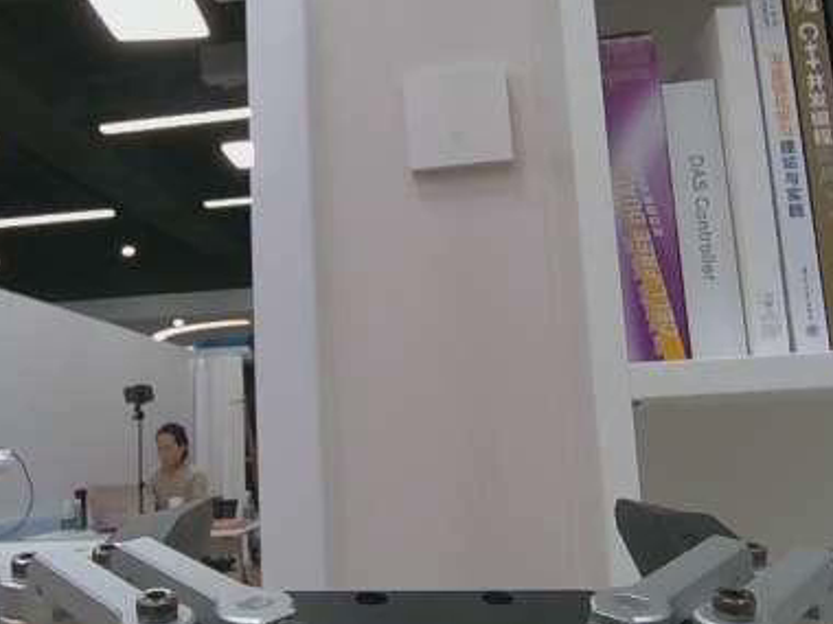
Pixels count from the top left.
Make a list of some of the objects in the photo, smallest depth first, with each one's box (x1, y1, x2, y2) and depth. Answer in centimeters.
purple book: [601, 33, 688, 361]; 48.7 cm
white book: [695, 7, 791, 357]; 49.5 cm
white book: [662, 79, 748, 359]; 50.0 cm
white wall switch: [403, 61, 513, 171]; 70.9 cm

